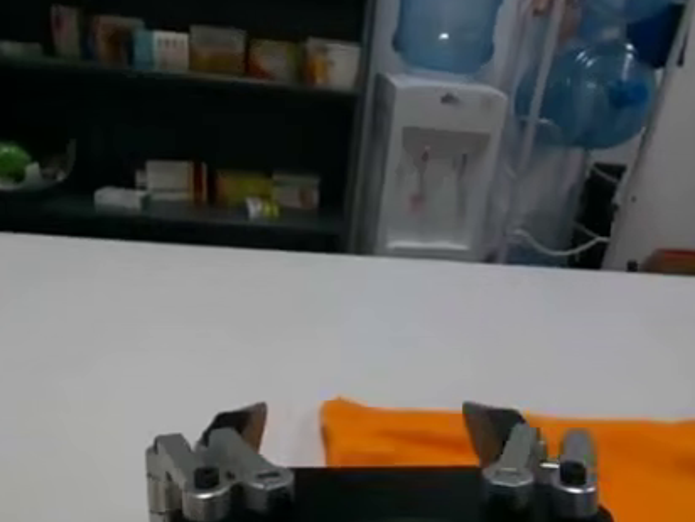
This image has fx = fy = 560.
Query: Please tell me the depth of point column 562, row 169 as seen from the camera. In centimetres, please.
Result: 192.2 centimetres
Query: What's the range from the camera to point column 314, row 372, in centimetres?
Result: 41.9 centimetres
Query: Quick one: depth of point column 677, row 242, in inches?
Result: 82.3 inches
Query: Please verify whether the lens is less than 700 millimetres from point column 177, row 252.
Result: yes
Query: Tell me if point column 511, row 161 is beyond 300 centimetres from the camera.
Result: no
